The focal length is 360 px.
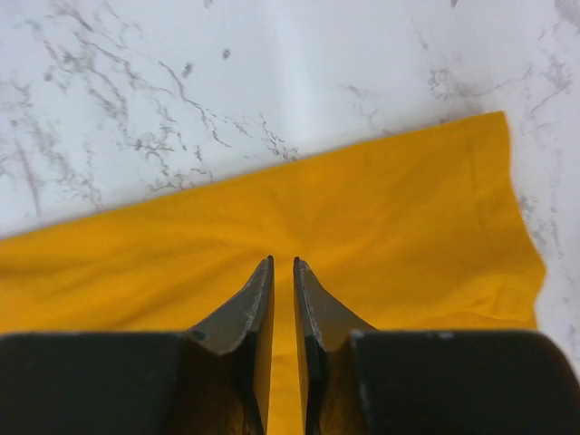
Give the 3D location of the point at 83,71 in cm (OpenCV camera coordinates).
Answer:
(-13.3, -9.6, 22.7)

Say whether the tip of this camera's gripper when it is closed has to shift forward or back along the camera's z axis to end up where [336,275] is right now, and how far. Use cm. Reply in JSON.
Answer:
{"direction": "forward", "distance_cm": 6.6}

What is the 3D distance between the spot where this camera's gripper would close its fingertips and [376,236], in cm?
8.5

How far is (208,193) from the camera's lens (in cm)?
22.0

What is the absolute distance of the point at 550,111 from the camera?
0.210m

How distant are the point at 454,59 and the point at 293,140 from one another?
0.356 ft

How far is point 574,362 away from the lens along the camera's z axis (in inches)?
8.64

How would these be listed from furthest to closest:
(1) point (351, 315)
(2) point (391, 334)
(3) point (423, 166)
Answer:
(3) point (423, 166) → (1) point (351, 315) → (2) point (391, 334)

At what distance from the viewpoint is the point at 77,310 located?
0.225 metres

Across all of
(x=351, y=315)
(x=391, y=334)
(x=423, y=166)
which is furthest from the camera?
(x=423, y=166)

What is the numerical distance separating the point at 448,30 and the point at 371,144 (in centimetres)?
8.2

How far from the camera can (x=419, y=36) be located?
0.212 m

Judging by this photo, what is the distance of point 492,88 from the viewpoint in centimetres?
21.1

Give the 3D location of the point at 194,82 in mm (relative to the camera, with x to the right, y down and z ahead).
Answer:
(-59, -86, 223)

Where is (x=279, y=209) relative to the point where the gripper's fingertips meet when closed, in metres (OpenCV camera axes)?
(-0.003, -0.026, 0.066)

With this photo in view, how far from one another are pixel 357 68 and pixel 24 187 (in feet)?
0.759

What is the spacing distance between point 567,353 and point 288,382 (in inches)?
6.94

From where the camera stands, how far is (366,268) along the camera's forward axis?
21.2 cm

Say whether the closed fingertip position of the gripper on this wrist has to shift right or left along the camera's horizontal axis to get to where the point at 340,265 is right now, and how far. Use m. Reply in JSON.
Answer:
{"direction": "right", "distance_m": 0.034}

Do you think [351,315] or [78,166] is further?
[78,166]

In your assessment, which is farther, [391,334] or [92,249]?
[92,249]

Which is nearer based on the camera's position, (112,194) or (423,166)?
(423,166)

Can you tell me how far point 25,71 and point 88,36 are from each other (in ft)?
0.158

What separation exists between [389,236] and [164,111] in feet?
0.528

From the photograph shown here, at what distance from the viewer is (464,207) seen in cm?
20.4

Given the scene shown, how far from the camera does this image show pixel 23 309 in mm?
224

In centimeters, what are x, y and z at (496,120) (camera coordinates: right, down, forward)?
(11.6, -5.5, 19.6)
